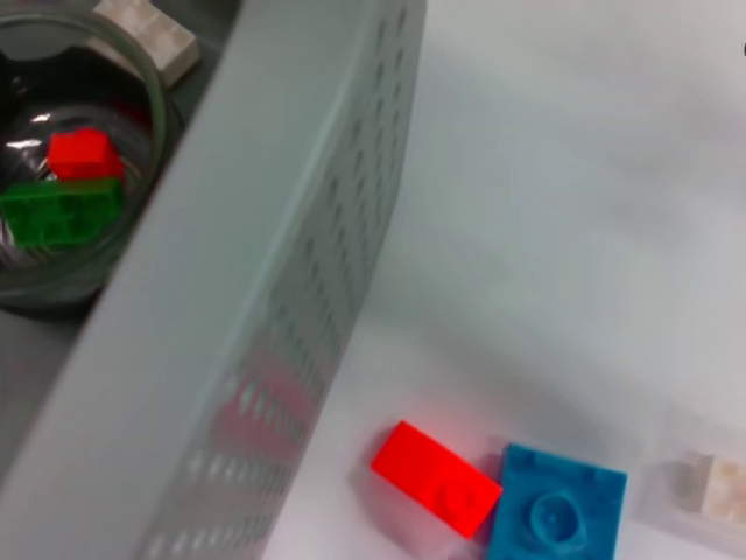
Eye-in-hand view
Numbering them 1 and 2 from the left in this photo, which gets number 1, the blue block at (561, 504) or the red block at (413, 461)? -> the red block
Which side of the blue block at (561, 504) needs a block so the red block at (413, 461) can't slide sideways into it, right or left, from the camera's view? -> left
